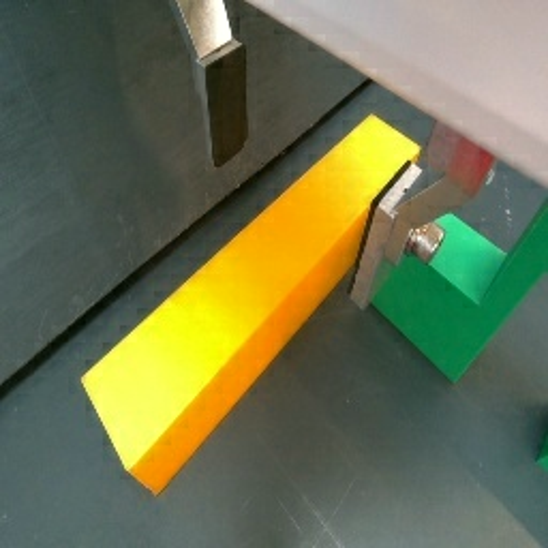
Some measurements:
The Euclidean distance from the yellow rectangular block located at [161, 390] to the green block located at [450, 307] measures 0.13 m.
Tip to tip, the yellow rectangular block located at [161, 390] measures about 0.20 m.
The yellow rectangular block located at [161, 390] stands 0.04 m high.
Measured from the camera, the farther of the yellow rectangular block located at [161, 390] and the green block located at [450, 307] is the green block.
